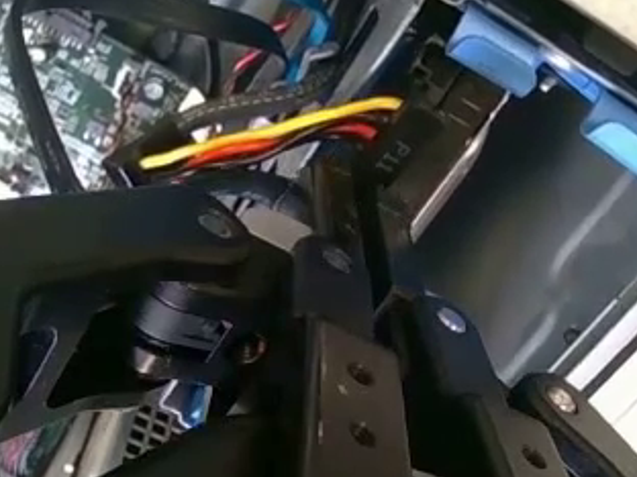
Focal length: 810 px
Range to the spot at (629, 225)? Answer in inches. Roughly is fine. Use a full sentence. Along the camera's viewing axis, the spot at (629, 225) is 7 in out.
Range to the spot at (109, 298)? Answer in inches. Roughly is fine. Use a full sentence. Along the camera's viewing axis, the spot at (109, 298) is 4 in out.
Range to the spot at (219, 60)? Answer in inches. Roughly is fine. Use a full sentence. Along the camera's viewing axis, the spot at (219, 60) is 11 in out.
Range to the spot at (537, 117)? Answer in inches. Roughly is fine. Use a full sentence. Along the camera's viewing axis, the spot at (537, 117) is 9 in out.
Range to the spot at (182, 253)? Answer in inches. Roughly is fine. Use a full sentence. Along the camera's viewing axis, the spot at (182, 253) is 4 in out.
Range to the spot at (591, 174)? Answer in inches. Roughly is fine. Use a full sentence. Along the camera's viewing axis, the spot at (591, 174) is 8 in out.
